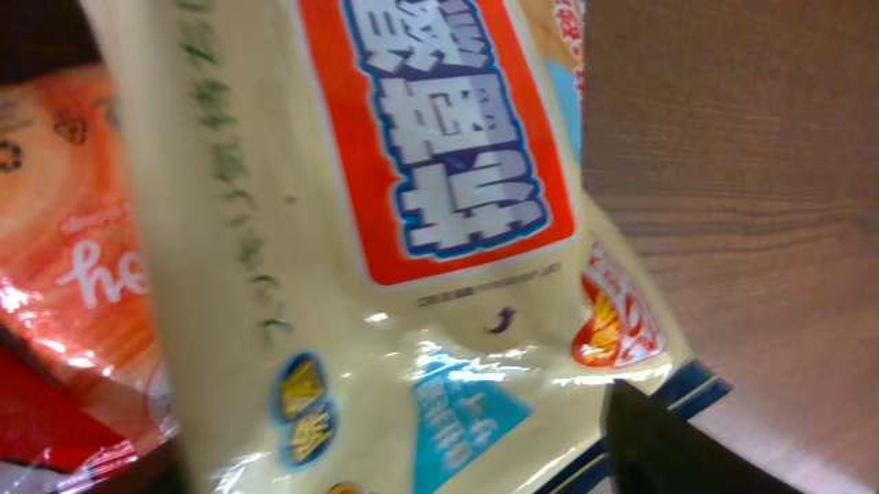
> Right or left: which way to slide the gripper toward the orange pack?
A) left B) right
A
> Camera-to-orange pack range?
A) 3.1 inches B) 6.0 inches
A
